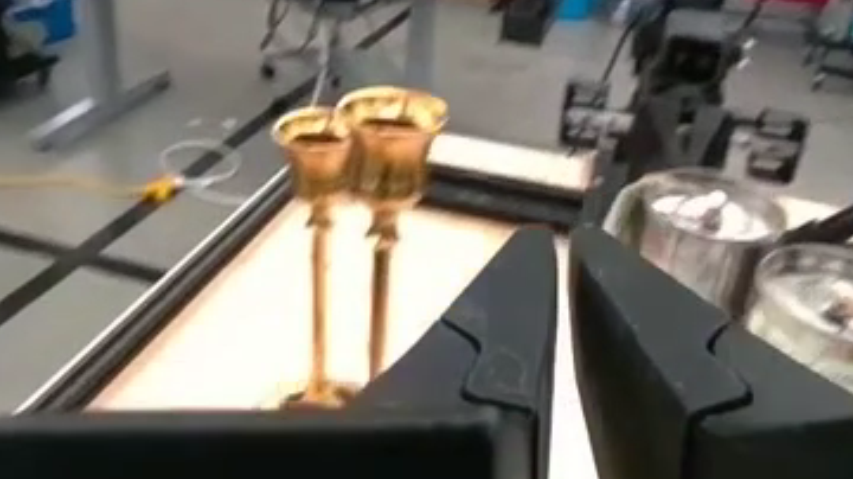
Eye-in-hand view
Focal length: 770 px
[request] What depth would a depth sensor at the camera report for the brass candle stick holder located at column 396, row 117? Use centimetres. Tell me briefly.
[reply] 22.7 cm from the camera.
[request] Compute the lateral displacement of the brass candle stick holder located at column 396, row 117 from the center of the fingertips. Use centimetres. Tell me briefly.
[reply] Roughly 3.9 cm to the left.
